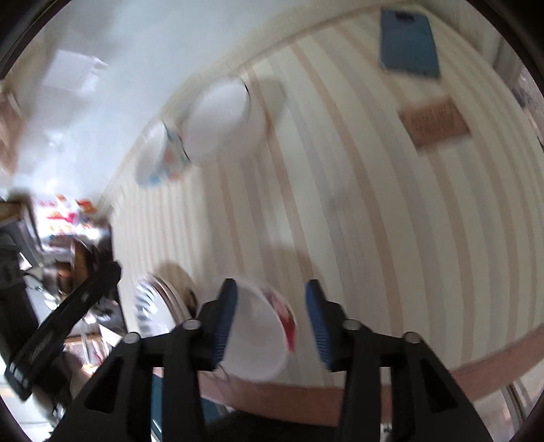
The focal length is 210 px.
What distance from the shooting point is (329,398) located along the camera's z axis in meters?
0.182

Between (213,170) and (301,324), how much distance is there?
0.235m

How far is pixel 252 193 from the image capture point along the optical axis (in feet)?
0.817

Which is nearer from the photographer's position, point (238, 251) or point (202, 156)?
point (202, 156)

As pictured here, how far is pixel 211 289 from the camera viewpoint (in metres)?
0.282

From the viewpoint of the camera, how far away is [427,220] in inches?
5.85

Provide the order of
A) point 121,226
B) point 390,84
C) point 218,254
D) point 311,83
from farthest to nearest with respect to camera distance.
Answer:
point 121,226 > point 218,254 > point 311,83 > point 390,84

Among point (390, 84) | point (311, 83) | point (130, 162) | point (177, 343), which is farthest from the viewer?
point (130, 162)

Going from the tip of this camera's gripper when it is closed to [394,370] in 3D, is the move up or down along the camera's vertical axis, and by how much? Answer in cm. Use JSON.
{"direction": "down", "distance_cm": 1.8}

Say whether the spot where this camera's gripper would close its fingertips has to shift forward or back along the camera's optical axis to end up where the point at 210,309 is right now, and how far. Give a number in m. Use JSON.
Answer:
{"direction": "back", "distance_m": 0.043}

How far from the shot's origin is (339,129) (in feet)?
0.636

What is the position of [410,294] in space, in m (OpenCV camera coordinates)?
(0.126, 0.058, 0.153)

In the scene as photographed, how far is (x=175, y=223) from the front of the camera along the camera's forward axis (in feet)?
1.096

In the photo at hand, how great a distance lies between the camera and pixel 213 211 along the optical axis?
0.930ft

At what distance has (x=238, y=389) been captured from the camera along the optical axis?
253 millimetres

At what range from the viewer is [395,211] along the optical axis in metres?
0.165

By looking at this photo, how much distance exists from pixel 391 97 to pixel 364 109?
3.7 cm

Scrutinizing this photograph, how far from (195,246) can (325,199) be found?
0.203 meters

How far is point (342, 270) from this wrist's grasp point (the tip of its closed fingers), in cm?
9.0

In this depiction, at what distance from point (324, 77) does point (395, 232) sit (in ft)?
0.646

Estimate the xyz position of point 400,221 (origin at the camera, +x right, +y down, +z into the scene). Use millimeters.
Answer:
(115, -8, 163)

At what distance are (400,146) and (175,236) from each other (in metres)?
0.345

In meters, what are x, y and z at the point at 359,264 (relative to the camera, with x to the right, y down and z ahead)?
(0.082, 0.032, 0.181)

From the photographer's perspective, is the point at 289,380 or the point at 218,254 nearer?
the point at 289,380

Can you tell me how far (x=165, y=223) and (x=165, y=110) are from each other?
8.66 inches

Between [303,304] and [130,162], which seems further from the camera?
[130,162]

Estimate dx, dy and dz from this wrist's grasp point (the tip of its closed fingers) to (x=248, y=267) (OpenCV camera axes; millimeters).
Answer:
(-29, 8, 119)
